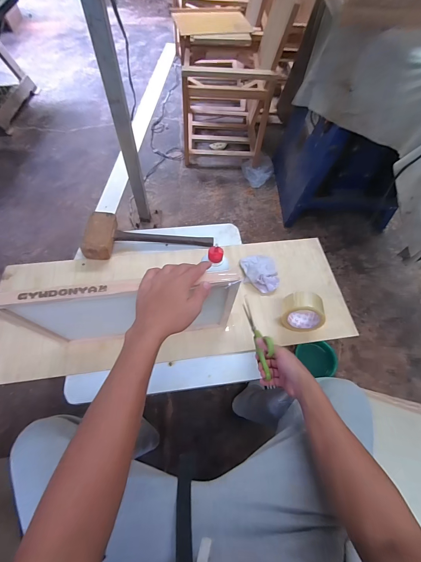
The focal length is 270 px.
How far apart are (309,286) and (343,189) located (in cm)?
83.3

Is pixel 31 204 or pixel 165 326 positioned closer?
pixel 165 326

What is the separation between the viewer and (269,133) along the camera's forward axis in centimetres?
212.5

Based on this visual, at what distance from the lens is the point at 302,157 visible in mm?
1348

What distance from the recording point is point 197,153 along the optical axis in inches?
69.21

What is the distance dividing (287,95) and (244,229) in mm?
1087

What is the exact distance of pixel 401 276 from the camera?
141.3 cm

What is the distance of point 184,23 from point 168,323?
1.899 meters

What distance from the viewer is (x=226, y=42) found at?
62.54 inches

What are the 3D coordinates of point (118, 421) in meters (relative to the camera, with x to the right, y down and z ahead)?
(-0.102, 0.155, 0.294)

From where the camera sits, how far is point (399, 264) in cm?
141.8

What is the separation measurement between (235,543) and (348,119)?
4.136 ft

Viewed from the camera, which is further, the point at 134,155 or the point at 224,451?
the point at 134,155

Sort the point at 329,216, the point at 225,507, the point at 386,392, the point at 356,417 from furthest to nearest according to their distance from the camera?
1. the point at 329,216
2. the point at 386,392
3. the point at 356,417
4. the point at 225,507

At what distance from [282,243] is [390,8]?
0.754 metres

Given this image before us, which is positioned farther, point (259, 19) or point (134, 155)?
point (259, 19)

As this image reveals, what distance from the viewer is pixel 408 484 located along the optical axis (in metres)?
0.863

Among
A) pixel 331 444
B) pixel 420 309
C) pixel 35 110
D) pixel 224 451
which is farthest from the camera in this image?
pixel 35 110

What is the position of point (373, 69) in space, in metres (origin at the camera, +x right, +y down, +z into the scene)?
(0.529, -0.688, 0.880)

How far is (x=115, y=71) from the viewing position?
856mm

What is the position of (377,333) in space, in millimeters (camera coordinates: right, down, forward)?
(760, 238, 1216)

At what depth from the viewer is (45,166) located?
1.707m

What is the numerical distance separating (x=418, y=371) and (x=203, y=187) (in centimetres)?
147.0
